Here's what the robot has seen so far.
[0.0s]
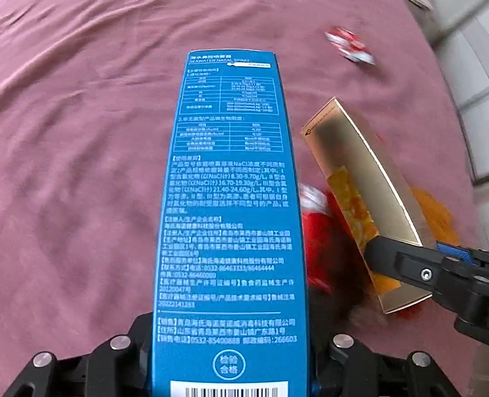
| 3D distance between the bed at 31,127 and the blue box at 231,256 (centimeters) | 26 |
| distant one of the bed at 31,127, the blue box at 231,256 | bed |
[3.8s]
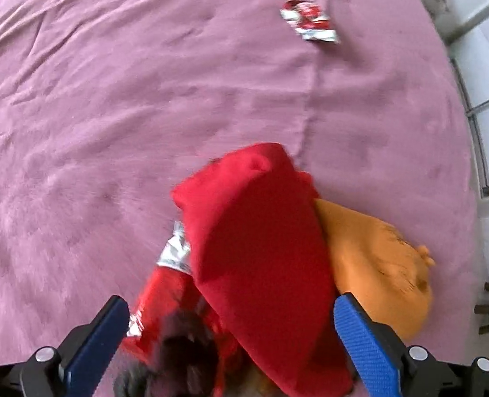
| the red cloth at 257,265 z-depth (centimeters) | 15 |
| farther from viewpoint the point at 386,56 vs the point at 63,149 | point at 386,56 |
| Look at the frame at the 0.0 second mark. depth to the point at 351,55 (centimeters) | 34 |
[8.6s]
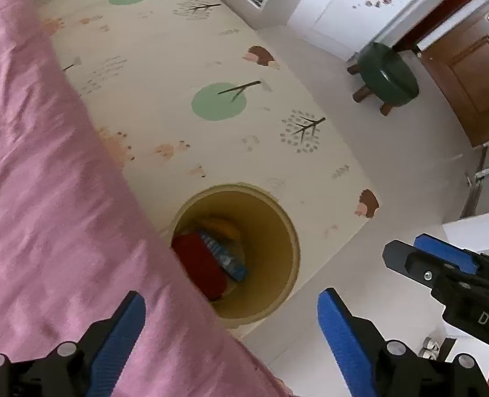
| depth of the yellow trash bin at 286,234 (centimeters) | 59 |
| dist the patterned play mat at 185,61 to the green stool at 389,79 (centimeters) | 87 |
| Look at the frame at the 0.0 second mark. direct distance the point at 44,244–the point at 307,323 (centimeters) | 21 |
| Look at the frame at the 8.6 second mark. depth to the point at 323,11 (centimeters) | 102 |
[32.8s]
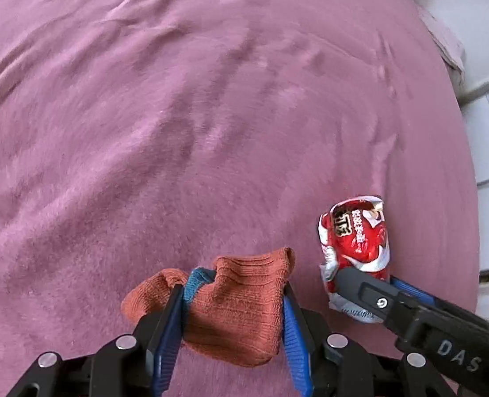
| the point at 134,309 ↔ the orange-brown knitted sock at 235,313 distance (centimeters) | 5 |
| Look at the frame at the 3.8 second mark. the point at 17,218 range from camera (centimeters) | 16 |
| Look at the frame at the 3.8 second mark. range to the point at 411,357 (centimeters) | 6 |
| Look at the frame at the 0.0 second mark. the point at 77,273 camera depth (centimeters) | 18 |
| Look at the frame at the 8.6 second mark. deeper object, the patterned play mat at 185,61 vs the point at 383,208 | point at 383,208 |
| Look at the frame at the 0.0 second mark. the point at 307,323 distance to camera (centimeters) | 7 |
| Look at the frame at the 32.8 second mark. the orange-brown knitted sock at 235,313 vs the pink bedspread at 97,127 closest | orange-brown knitted sock |
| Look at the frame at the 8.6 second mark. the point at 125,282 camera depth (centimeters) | 23 |
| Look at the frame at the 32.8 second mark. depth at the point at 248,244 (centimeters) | 17 |
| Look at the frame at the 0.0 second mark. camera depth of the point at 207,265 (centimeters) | 8 |
